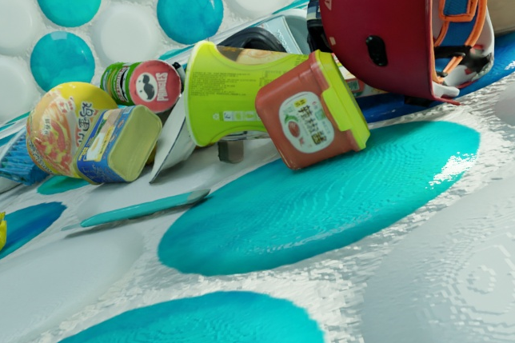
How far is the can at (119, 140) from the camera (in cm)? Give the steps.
Opposite edges: (142, 105), (96, 184)
Actual size across the line of sight ≈ 11.6 cm
Size in the image = √((142 - 96)² + (184 - 105)²) = 91 px
Focal length ≈ 730 px
Distance from the camera = focal length · actual size / size in the image = 730 · 11.6 / 91 = 93.1 cm
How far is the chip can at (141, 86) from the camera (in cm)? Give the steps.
Opposite edges: (103, 72), (181, 92)
Actual size across the line of sight ≈ 11.7 cm
Size in the image = √((181 - 103)² + (92 - 72)²) = 81 px
Distance from the camera = focal length · actual size / size in the image = 730 · 11.7 / 81 = 105.4 cm
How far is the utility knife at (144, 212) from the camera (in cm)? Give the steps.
Opposite edges: (63, 228), (208, 194)
Actual size across the line of sight ≈ 14.8 cm
Size in the image = √((208 - 63)² + (228 - 194)²) = 149 px
Distance from the camera = focal length · actual size / size in the image = 730 · 14.8 / 149 = 72.5 cm
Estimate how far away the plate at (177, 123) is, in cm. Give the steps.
Opposite edges: (193, 46), (156, 180)
Actual size across the line of sight ≈ 16.6 cm
Size in the image = √((193 - 156)² + (180 - 46)²) = 139 px
Distance from the camera = focal length · actual size / size in the image = 730 · 16.6 / 139 = 87.2 cm
